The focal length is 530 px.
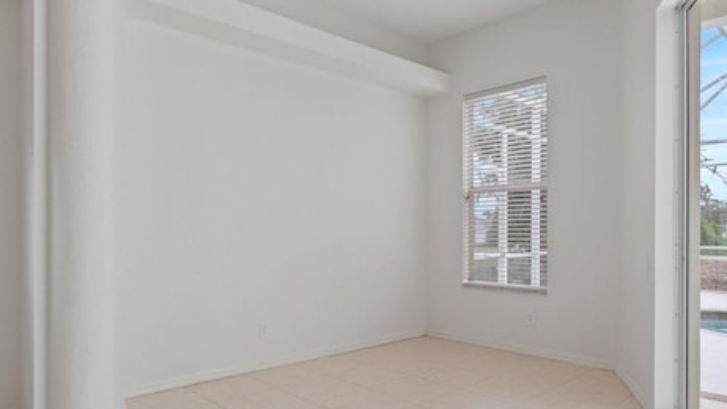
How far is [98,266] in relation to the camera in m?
3.16

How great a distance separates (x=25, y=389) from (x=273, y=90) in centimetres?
274

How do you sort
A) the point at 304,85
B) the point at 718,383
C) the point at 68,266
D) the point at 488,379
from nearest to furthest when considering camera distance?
the point at 718,383 → the point at 68,266 → the point at 488,379 → the point at 304,85

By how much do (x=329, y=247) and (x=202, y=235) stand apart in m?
1.25

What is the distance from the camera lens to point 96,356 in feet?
10.2

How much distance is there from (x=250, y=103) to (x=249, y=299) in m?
1.60

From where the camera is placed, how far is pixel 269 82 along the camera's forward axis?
4551 mm

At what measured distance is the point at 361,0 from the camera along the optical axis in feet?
15.9

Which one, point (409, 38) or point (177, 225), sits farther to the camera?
point (409, 38)

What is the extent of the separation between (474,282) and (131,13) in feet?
12.3

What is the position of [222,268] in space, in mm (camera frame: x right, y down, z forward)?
(-1094, 502, 4225)

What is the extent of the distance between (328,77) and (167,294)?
2360mm

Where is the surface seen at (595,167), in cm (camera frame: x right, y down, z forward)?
(196, -31, 441)

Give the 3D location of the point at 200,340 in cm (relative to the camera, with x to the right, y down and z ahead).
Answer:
(-122, 103, 406)

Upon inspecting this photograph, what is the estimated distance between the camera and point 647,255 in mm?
3260

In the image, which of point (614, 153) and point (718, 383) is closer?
point (718, 383)

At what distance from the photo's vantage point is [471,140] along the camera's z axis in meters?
5.43

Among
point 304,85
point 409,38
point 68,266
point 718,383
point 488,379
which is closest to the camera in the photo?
point 718,383

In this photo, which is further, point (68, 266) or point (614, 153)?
point (614, 153)

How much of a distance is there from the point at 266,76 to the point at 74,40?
163 cm

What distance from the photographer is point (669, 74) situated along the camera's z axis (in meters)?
3.12

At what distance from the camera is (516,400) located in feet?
11.4

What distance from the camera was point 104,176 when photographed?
10.5ft
